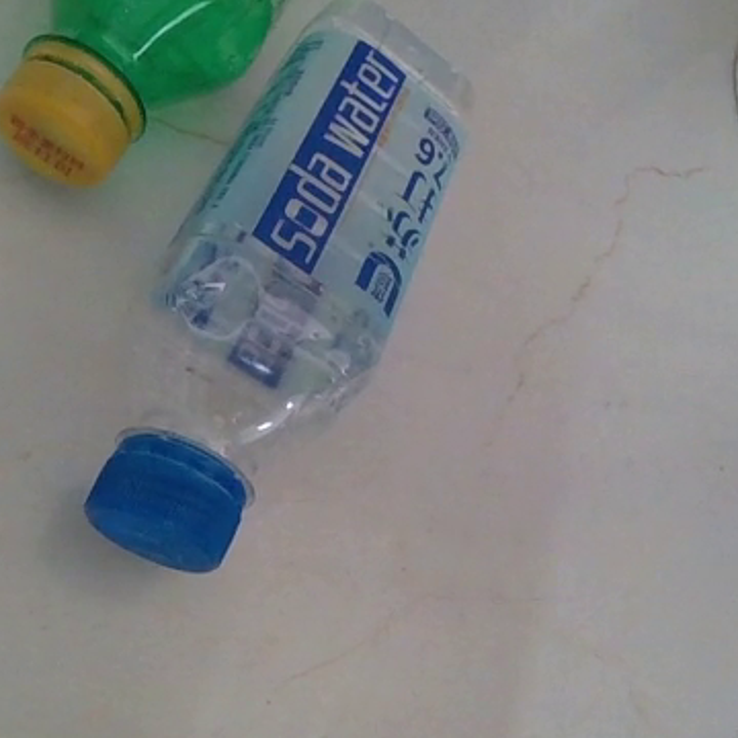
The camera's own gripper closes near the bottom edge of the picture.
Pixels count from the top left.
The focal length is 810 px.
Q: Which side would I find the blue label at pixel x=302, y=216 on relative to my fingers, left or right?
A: left
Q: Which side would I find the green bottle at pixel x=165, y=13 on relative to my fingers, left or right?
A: left
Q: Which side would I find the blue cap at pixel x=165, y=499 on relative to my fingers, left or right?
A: left
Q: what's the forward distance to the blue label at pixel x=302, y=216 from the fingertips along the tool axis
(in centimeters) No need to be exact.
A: 12 cm
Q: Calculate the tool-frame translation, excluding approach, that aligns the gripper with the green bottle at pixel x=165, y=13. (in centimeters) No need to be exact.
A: left 5 cm, up 8 cm
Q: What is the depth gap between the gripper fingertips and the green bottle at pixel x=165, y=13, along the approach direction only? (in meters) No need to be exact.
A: 0.15 m
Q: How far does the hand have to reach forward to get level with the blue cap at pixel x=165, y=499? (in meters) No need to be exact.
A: 0.07 m
